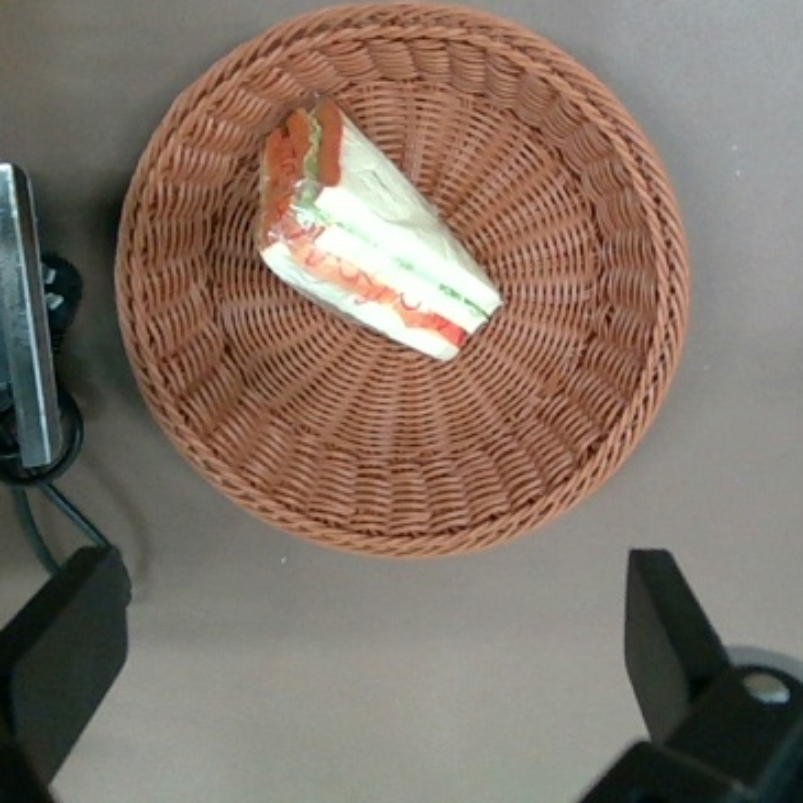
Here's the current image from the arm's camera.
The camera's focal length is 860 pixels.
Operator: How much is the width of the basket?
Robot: Looks like 0.295 metres.
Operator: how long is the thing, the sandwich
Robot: It's about 0.145 metres long.
